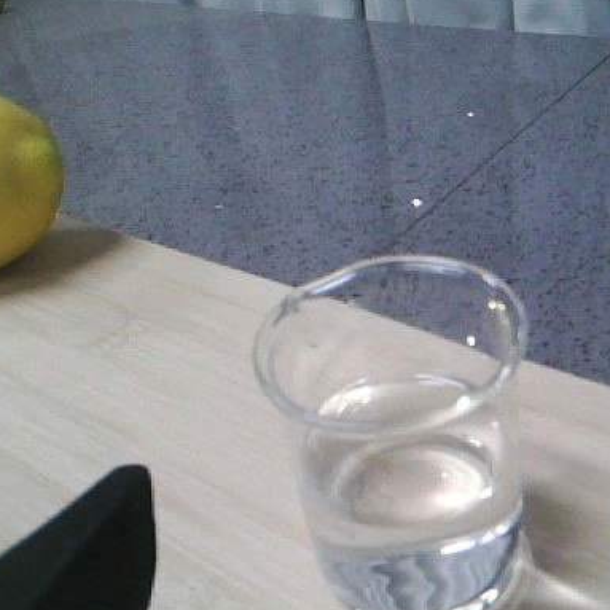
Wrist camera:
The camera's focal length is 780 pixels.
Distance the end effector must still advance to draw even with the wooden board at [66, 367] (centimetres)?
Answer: About 12 cm along the axis.
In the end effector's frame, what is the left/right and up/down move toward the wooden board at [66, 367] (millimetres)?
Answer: Move the gripper 99 mm to the left and 30 mm down.
